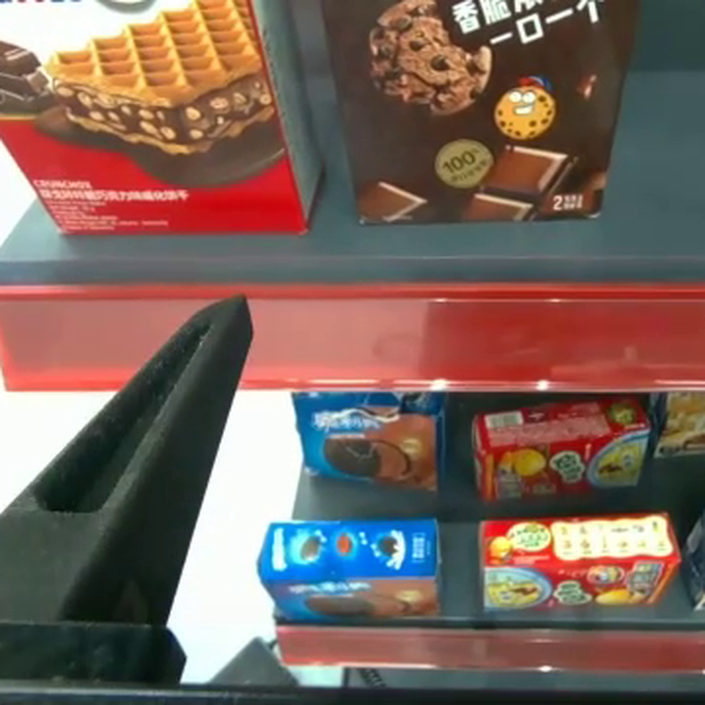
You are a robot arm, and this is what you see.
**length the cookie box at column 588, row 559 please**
5.7 inches

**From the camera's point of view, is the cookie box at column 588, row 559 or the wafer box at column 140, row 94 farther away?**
The cookie box

